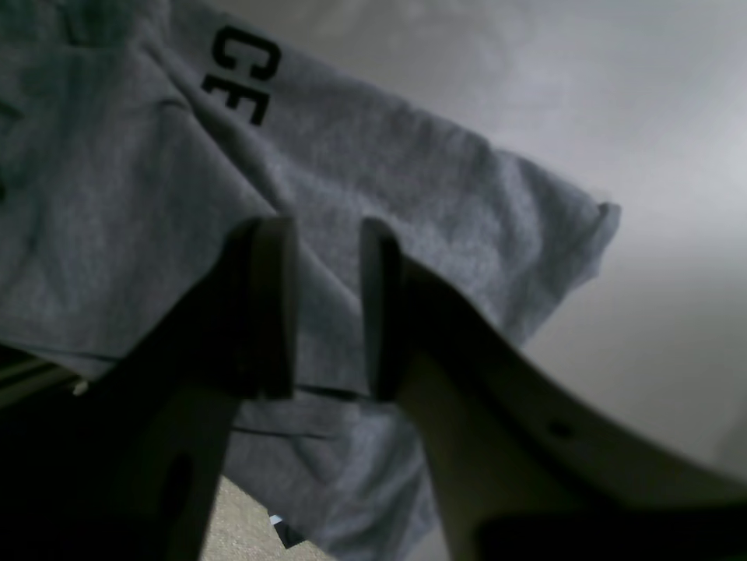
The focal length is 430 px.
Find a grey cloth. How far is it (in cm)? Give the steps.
Position in the image: (57, 146)
Edges: (69, 366), (270, 41)
Apparent span = √((270 − 69)² + (366 − 41)²) = 382 px
Physical span ≈ 19.3 cm
Depth = focal length × physical span / apparent span = 430 × 19.3 / 382 = 21.7 cm
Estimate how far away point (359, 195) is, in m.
0.23
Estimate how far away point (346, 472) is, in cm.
22.7
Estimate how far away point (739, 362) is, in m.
0.25
